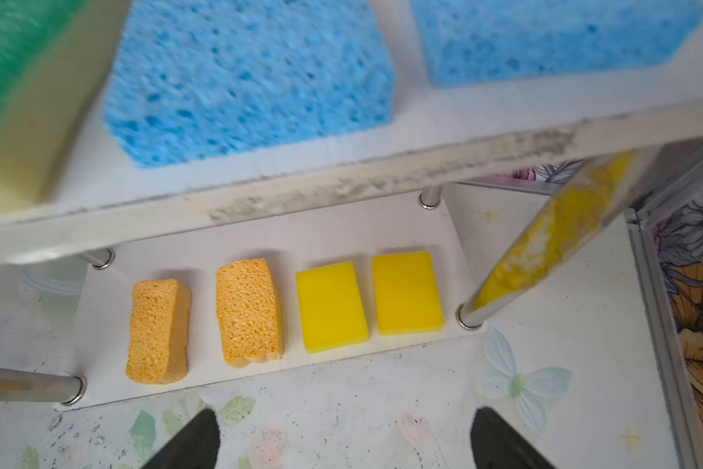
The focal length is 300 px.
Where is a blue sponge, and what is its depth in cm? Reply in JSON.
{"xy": [254, 60], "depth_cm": 8.3}
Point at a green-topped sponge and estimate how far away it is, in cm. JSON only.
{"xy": [24, 33], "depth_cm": 8.9}
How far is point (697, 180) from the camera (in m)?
0.423
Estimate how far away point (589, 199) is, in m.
0.159
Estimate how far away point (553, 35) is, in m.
0.086
